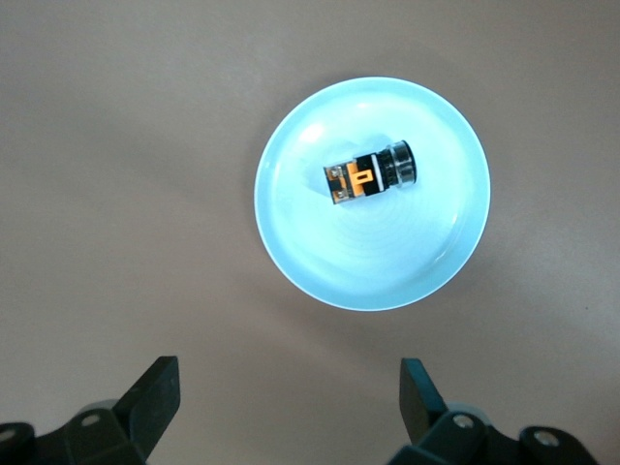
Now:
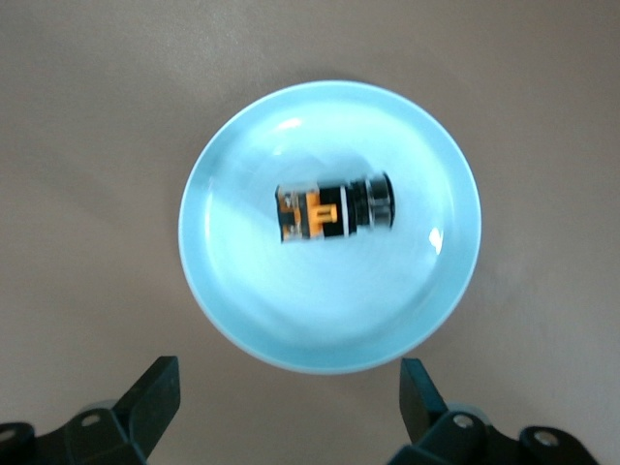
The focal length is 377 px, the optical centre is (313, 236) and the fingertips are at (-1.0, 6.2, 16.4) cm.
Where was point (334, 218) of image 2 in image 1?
[370, 179]
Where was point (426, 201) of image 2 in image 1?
[441, 158]
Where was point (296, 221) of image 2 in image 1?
[343, 186]
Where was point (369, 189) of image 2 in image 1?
[394, 154]
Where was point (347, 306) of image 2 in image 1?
[389, 256]
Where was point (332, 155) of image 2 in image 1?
[361, 136]
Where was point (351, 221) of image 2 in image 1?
[383, 179]
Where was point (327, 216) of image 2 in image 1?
[365, 178]
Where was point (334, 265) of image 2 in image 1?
[377, 222]
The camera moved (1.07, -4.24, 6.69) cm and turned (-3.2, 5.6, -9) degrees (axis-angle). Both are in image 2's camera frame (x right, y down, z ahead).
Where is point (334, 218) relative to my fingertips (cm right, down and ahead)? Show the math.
Match in image 1: (370, 179)
Lens distortion: small
With the camera's turn undone = (370, 179) rotated by (3.2, -5.6, 9) degrees = (343, 165)
Disparity in y = 165 - 218 = -53 px
Pixels from centre = 165 - 236 = -71 px
Depth = (focal length · move down - pixels from centre · move ahead) / disparity = (377 · (-4.24) - (-71) · 6.69) / (-53) = (-1598.48 - (-474.99)) / (-53) = -1123.49 / (-53) = 21.2 cm
Right of the camera = (x - centre x) · depth / focal length = (334 - 313) · 21.2 / 377 = 1.2 cm
Down from the camera = (y - centre y) · depth / focal length = (218 - 236) · 21.2 / 377 = -1.0 cm
From the fingertips = (right, down, depth) - fingertips = (1.2, -1.0, 21.2) - (-1.0, 6.2, 16.4) = (2.2, -7.2, 4.8) cm
If I closed now, would that point be between the fingertips? no
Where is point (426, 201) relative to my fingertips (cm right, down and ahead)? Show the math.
Match in image 1: (441, 158)
Lens distortion: small
With the camera's turn undone = (441, 158) rotated by (3.2, -5.6, 9) degrees = (414, 156)
Disparity in y = 156 - 201 = -45 px
Pixels from centre = 156 - 236 = -80 px
Depth = (focal length · move down - pixels from centre · move ahead) / disparity = (377 · (-4.24) - (-80) · 6.69) / (-45) = (-1598.48 - (-535.2)) / (-45) = -1063.28 / (-45) = 23.6 cm
Right of the camera = (x - centre x) · depth / focal length = (426 - 313) · 23.6 / 377 = 7.1 cm
Down from the camera = (y - centre y) · depth / focal length = (201 - 236) · 23.6 / 377 = -2.2 cm
From the fingertips = (right, down, depth) - fingertips = (7.1, -2.2, 23.6) - (-1.0, 6.2, 16.4) = (8.1, -8.4, 7.2) cm
If I closed now, would that point be between the fingertips? no
